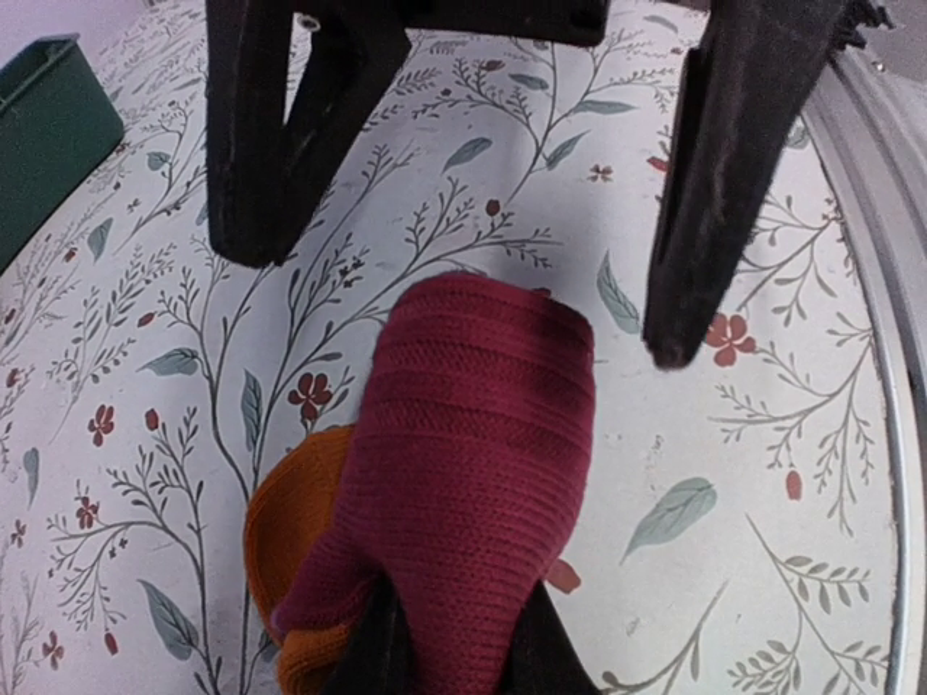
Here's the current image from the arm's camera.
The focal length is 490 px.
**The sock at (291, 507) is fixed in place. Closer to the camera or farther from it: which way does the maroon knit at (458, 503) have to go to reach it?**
farther

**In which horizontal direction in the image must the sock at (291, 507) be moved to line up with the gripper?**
right

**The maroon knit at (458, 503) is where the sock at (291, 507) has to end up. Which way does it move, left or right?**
right

